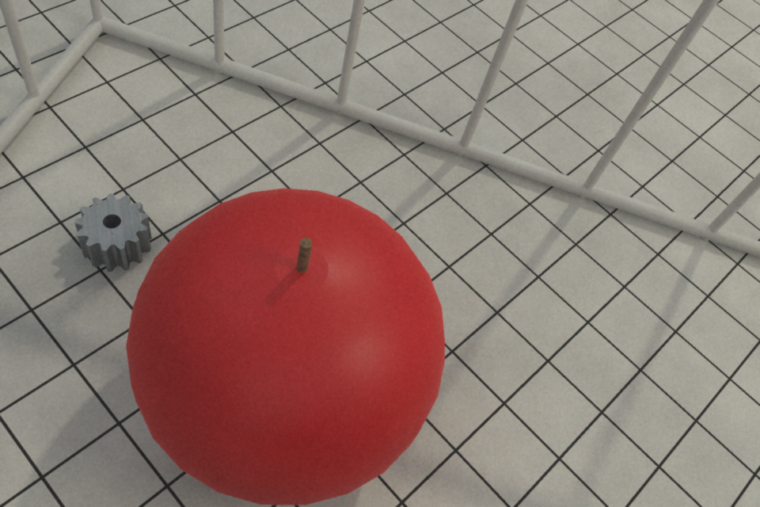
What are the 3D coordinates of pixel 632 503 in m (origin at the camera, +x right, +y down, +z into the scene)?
(0.078, 0.077, 0.221)

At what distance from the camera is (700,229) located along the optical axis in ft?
0.921

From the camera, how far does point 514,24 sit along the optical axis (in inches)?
9.18

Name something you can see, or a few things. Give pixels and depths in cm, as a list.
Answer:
- gear (113,232): 22.7 cm

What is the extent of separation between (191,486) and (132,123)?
138 millimetres

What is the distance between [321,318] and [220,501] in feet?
0.260

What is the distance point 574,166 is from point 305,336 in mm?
181

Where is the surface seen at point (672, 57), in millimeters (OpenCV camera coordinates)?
(92, -62, 226)

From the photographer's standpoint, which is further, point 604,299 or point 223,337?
point 604,299

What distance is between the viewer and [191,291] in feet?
0.518

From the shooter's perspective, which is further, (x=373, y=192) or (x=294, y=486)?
(x=373, y=192)

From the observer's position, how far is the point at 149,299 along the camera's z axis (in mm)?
165

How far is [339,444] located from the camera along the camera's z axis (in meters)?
0.157

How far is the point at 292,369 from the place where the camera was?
0.151 metres

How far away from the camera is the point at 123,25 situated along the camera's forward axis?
286 millimetres

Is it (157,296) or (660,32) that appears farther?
(660,32)

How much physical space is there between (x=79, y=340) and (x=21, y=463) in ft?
0.127

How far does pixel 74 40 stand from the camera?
0.277m
